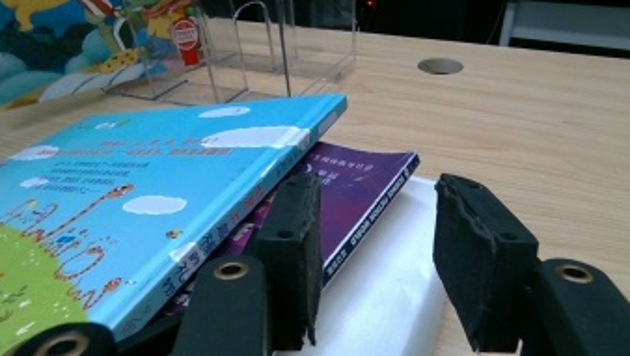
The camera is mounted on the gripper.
| range the spot at [118, 103] to the spot at [301, 99] (inches) | 10.4 |
| range the spot at [405, 224] to the spot at [528, 27] (inches) | 71.5 |
| range the spot at [623, 204] to the spot at [599, 232] (inches) | 1.4 |
| the spot at [118, 103] compared to the spot at [405, 224], nearer | spot at [405, 224] |
